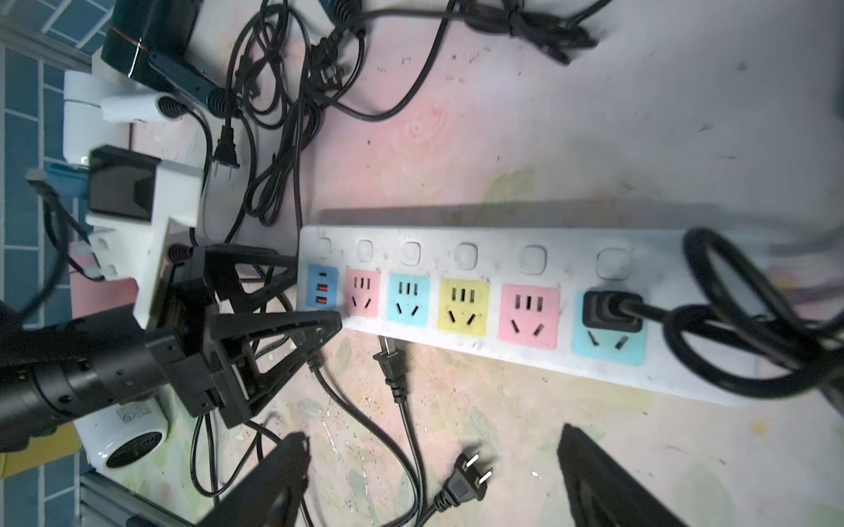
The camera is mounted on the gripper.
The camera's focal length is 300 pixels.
Operator: sideways and vertical correction to aim the gripper at the loose plug located at (466, 478)? No need to be exact. Reply in plain English.
Robot: 1 in to the right and 5 in down in the gripper frame.
Operator: if the hand moves 4.5 in straight ahead, does it still fall short of the loose plug located at (466, 478)
Robot: No.
